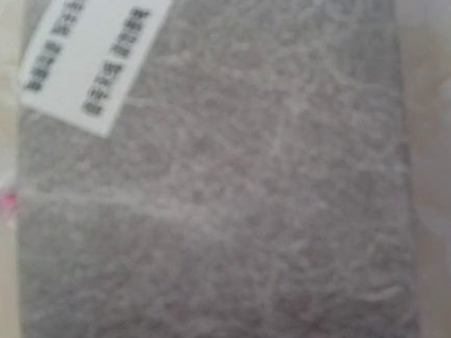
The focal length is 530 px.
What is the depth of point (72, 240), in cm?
8.1
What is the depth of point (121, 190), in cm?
8.2
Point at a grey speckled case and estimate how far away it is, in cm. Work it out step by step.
Position in the image: (216, 255)
Edges: (20, 253), (410, 240)
Apparent size = sqrt((410 - 20)^2 + (253 - 240)^2) = 390 px
True size ≈ 6.2 cm
Distance = focal length * true size / apparent size = 530 * 6.2 / 390 = 8.4 cm
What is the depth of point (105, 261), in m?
0.081
